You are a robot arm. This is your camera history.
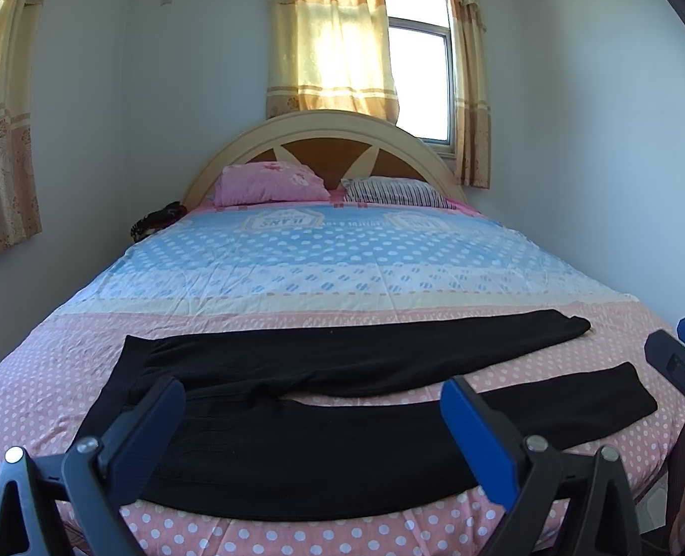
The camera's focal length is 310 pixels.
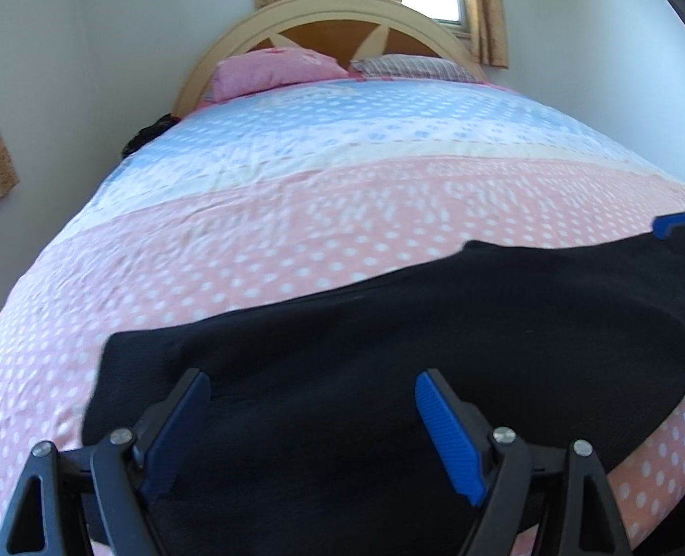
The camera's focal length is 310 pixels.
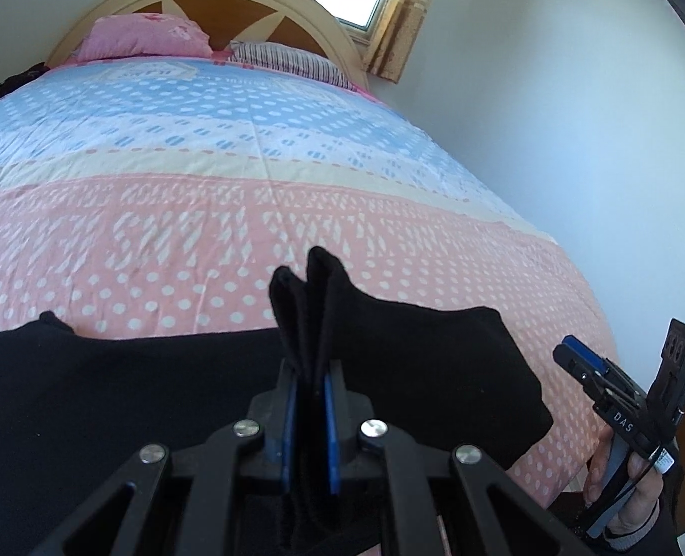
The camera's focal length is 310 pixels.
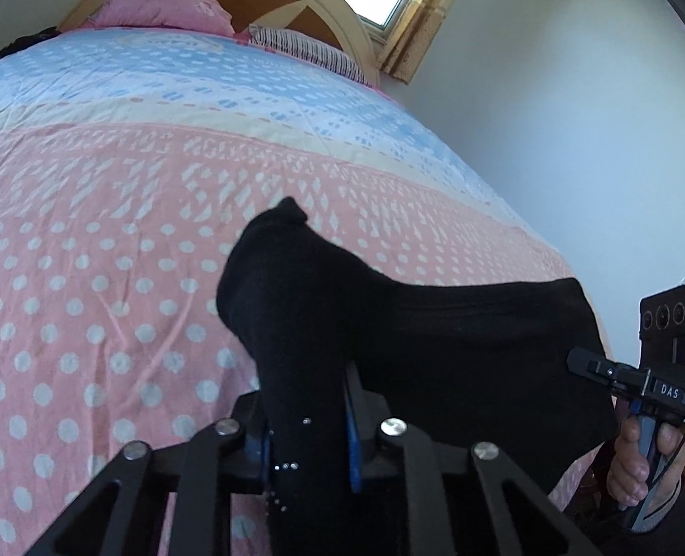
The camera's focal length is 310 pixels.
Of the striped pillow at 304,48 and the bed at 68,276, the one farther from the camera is the striped pillow.
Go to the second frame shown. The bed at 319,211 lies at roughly 287 mm from the camera.
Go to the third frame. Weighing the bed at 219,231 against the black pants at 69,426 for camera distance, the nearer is the black pants.
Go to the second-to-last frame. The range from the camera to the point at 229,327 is 201 mm.
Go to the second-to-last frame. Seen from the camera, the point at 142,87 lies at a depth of 521 mm.
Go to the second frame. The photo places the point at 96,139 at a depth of 1235 mm.
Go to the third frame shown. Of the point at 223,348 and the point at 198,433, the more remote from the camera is the point at 223,348.
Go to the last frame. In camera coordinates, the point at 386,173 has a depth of 408 mm.
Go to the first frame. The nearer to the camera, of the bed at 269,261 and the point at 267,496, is the point at 267,496.
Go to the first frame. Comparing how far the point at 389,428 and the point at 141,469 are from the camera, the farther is the point at 389,428.
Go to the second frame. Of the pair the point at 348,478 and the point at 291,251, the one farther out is the point at 291,251.
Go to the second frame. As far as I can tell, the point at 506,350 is 144 mm from the camera.
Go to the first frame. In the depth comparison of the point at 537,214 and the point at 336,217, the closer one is the point at 336,217.
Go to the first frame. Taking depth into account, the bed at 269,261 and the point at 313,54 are 1621 mm apart.
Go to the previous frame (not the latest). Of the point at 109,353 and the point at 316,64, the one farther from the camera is the point at 316,64.
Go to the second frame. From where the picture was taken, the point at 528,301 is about 167 mm away.
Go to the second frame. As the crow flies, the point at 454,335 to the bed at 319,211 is 181 mm.
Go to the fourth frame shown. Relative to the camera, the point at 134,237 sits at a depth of 147 mm.
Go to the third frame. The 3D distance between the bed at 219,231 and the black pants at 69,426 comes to 211 mm.
